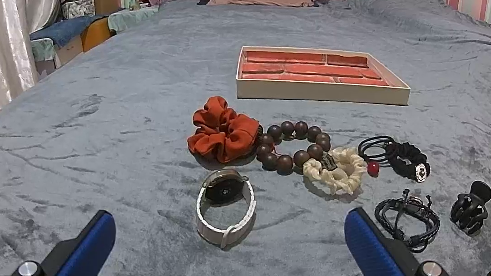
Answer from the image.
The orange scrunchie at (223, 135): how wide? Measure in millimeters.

84 mm

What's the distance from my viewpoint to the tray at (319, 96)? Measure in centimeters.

47.2 cm

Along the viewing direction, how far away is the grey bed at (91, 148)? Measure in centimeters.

36.5 cm

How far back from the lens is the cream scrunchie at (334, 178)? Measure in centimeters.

29.5 cm

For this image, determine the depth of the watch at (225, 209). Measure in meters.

0.277 m

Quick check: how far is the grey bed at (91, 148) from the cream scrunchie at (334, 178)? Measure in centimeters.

32.3 cm

